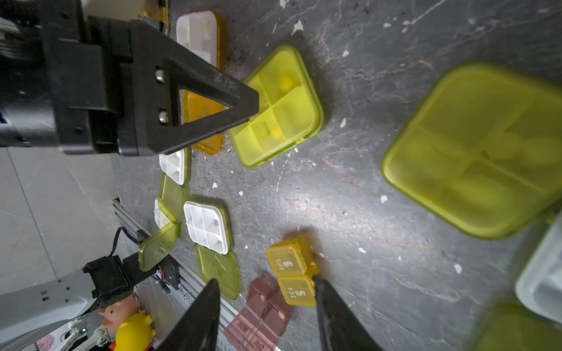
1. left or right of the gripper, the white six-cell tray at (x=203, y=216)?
left
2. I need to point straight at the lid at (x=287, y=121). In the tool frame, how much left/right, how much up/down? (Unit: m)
right 0.013 m and up 0.053 m
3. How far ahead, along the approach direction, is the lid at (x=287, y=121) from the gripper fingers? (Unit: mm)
approximately 102 mm
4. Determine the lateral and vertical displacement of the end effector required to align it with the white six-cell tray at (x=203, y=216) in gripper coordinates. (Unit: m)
left 0.097 m and down 0.086 m
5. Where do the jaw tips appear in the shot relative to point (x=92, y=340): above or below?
above
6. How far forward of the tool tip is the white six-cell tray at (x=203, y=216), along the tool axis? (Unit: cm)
approximately 16.5 cm
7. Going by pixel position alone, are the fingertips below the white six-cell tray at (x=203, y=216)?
yes
